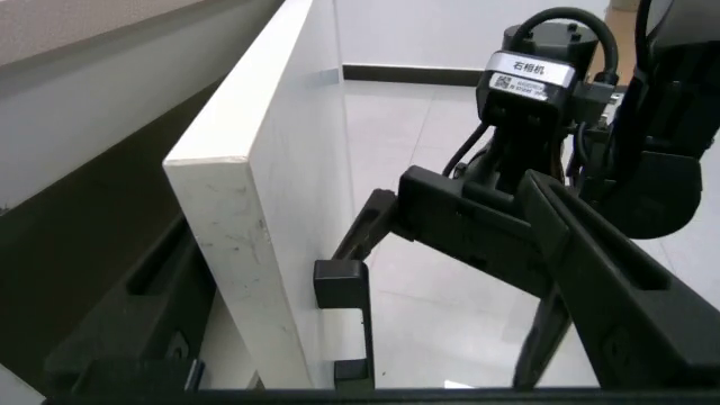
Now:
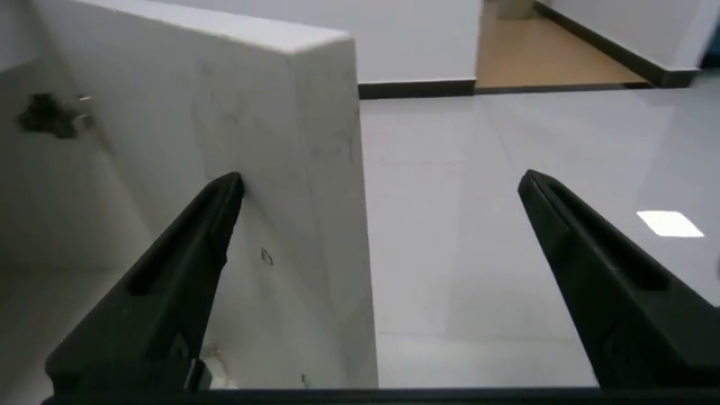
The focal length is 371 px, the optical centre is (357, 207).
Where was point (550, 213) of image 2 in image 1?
on the gripper
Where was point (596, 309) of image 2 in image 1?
on the gripper
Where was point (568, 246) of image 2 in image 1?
on the gripper
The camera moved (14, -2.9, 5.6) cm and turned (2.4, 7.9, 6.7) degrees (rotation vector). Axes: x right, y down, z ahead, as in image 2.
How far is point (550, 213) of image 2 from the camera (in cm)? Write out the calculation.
Same point in image 1: it moves with the camera, so can't triangulate
Depth ~ 9.8 cm
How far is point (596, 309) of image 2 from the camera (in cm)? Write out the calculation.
Same point in image 1: it moves with the camera, so can't triangulate
Depth ~ 8.1 cm
